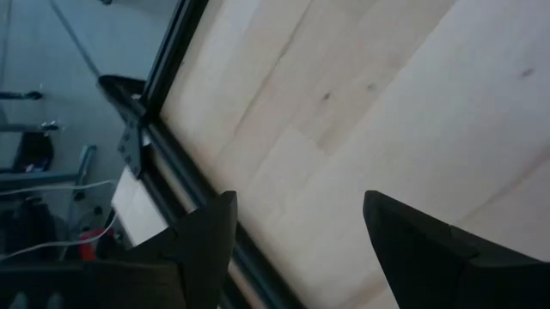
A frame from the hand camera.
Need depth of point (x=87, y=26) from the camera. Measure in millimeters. Roughly 2366 millimeters.
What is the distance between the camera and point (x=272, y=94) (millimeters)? Roughly 246 millimeters.
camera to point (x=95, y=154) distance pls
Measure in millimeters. Roughly 2391 millimeters.
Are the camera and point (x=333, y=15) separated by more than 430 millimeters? No.
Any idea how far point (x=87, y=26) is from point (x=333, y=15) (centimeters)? Roughly 291.5 centimeters.
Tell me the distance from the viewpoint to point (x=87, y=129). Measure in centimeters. Roughly 247.1 centimeters.
